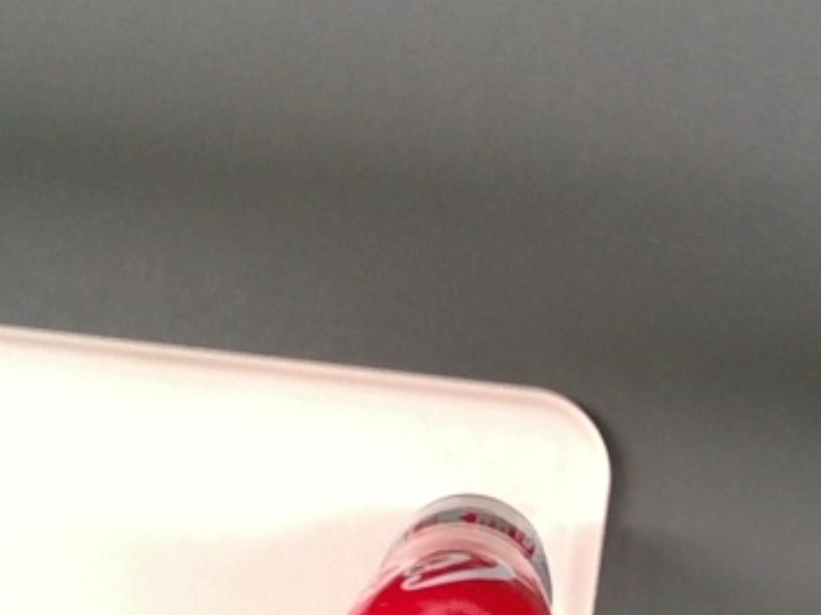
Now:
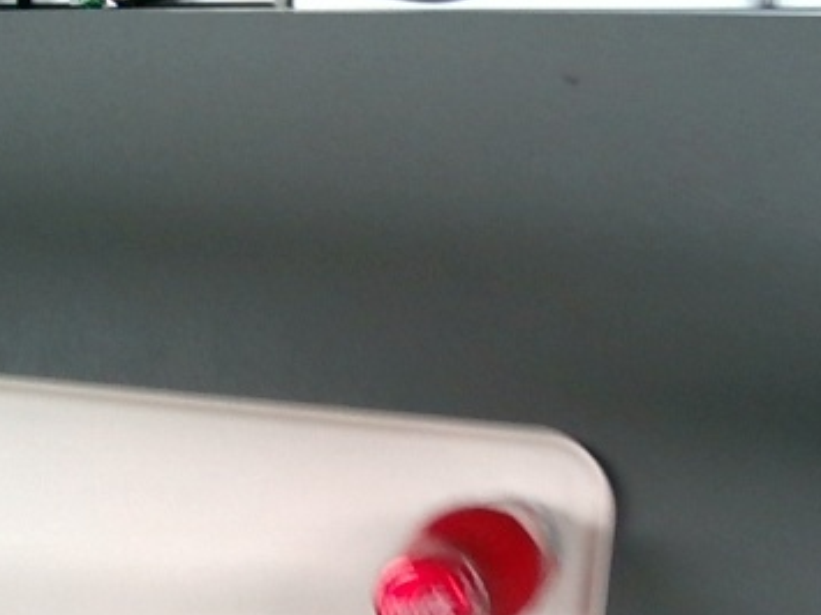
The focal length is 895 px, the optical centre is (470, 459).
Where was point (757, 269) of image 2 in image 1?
[779, 213]
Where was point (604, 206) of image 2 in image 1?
[610, 137]
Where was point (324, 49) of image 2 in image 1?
out of view
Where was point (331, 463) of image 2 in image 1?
[298, 421]
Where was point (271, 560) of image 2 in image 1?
[230, 527]
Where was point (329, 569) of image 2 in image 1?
[294, 539]
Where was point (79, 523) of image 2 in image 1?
[17, 482]
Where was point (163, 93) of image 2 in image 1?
out of view
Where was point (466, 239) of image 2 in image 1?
[452, 171]
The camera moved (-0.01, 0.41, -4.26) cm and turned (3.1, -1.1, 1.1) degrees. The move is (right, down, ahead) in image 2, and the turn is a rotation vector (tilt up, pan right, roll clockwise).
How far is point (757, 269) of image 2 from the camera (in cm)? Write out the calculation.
In image 1: (779, 213)
Lens distortion: small
With the camera's turn undone = (779, 213) rotated by (-3.1, 1.1, -1.1) degrees = (790, 257)
Parallax in x = 790 - 757 = 33 px
Pixels from centre = 790 - 470 = 320 px
Depth = (focal length * move right - pixels from centre * move ahead) / parallax = (895 * (-0.01) - 320 * (-4.26)) / 33 = (-8.95 - (-1363.2)) / 33 = 1354.25 / 33 = 41.0 cm
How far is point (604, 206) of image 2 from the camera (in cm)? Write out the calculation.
In image 1: (610, 137)
Lens distortion: small
With the camera's turn undone = (610, 137) rotated by (-3.1, 1.1, -1.1) degrees = (619, 187)
Parallax in y = 187 - 206 = -19 px
Pixels from centre = 187 - 459 = -272 px
Depth = (focal length * move down - pixels from centre * move ahead) / parallax = (895 * 0.41 - (-272) * (-4.26)) / (-19) = (366.95 - 1158.72) / (-19) = -791.77 / (-19) = 41.7 cm
